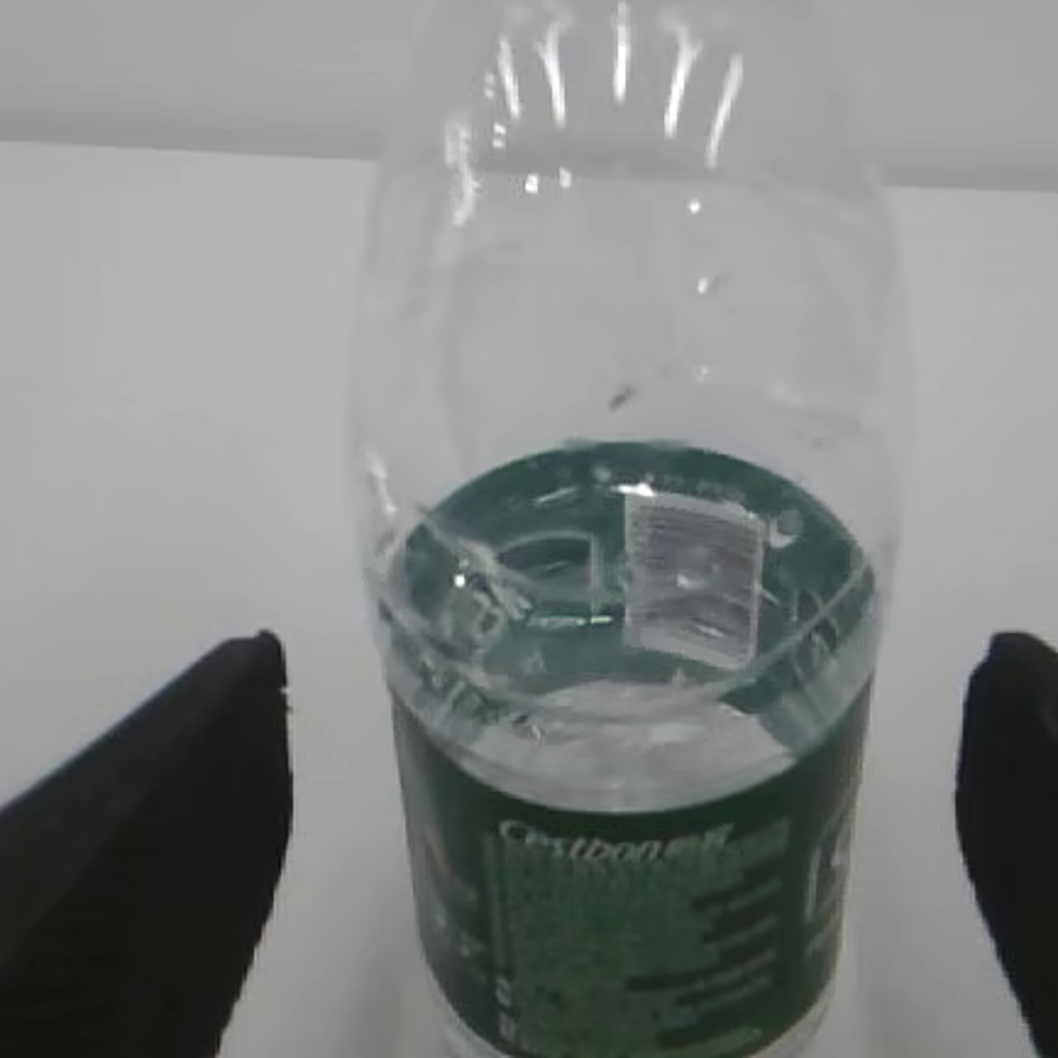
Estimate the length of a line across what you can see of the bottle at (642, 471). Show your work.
True span ≈ 13.1 cm
Edges: (355, 471), (900, 471)
Apparent span = 900 - 355 = 545 px
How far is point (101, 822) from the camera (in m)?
0.083
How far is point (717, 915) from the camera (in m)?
0.131
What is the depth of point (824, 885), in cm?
14.3
